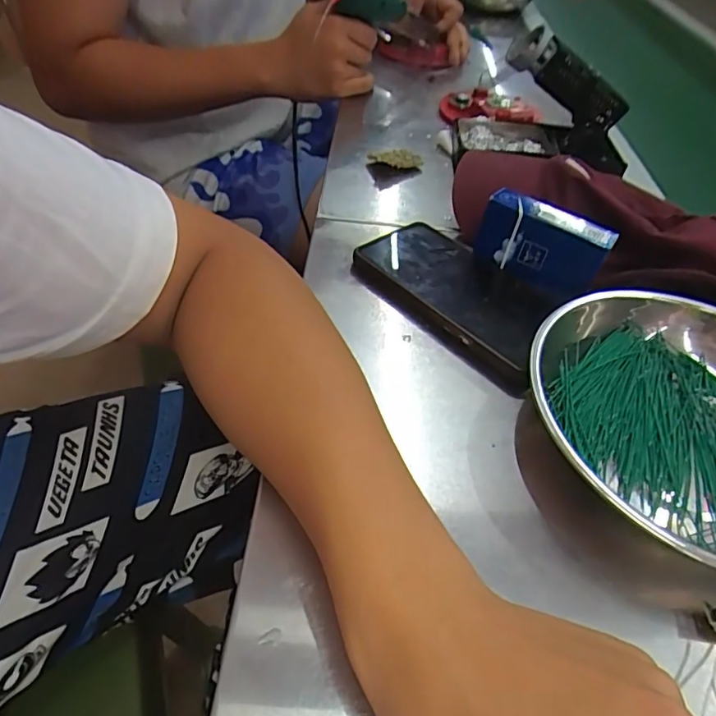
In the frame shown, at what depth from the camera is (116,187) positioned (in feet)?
0.83

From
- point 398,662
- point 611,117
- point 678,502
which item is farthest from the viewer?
point 611,117

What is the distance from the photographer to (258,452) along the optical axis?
249mm

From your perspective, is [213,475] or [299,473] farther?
[213,475]

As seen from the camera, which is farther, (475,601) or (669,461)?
(669,461)

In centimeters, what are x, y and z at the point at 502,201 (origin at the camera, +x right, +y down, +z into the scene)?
(10.5, -11.4, 37.4)

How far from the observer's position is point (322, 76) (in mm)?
625

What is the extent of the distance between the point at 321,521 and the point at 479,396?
5.57 inches

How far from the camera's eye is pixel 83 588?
0.36 meters

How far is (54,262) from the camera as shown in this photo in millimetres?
228

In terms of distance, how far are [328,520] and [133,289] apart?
0.501ft

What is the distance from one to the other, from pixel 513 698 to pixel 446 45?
2.706 ft

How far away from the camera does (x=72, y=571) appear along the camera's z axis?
360 mm

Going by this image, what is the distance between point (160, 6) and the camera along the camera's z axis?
0.66 metres

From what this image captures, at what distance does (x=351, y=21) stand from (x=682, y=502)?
1.981ft

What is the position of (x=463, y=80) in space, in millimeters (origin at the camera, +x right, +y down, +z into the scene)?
(137, -360, 669)

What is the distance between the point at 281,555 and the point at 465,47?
29.45 inches

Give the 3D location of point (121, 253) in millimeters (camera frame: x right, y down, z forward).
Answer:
(-114, -50, 248)

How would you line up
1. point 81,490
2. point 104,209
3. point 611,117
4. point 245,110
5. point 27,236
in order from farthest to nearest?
point 245,110, point 611,117, point 81,490, point 104,209, point 27,236

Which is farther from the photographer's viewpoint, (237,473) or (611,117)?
(611,117)

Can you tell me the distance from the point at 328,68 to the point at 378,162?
0.653 ft

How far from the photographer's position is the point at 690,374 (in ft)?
1.11

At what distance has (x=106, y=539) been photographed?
1.223ft
